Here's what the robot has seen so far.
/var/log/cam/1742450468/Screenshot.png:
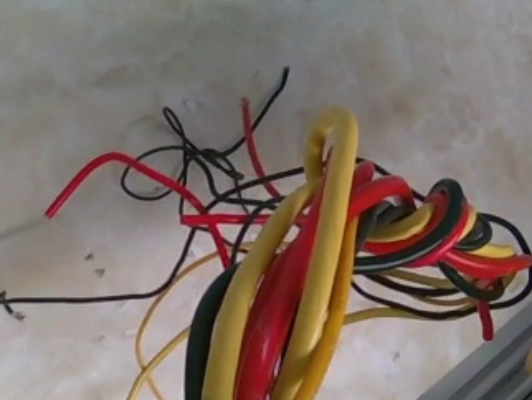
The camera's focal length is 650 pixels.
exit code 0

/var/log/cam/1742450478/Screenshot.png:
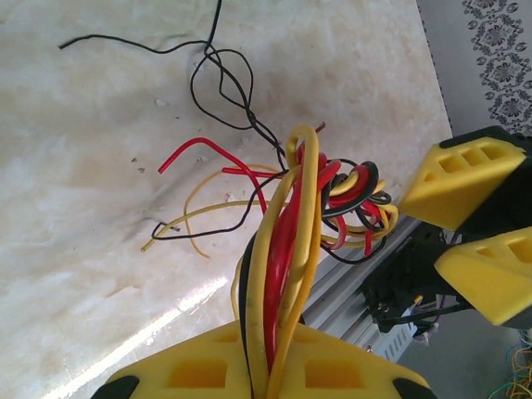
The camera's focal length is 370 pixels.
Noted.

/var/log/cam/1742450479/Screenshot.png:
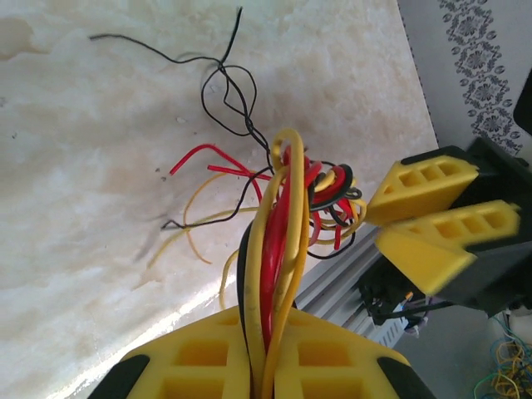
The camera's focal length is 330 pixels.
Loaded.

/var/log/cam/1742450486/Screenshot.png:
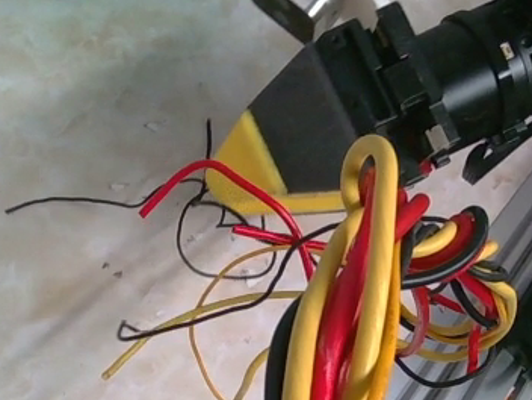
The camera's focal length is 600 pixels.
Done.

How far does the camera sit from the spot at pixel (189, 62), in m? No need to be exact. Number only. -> 0.43
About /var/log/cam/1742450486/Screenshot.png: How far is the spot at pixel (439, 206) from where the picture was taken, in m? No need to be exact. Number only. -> 0.47
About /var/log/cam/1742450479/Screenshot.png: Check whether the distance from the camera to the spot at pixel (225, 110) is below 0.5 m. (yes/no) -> Yes
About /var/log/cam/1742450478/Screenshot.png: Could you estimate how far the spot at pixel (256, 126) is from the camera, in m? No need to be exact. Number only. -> 0.34
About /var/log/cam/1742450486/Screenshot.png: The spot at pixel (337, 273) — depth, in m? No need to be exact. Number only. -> 0.08
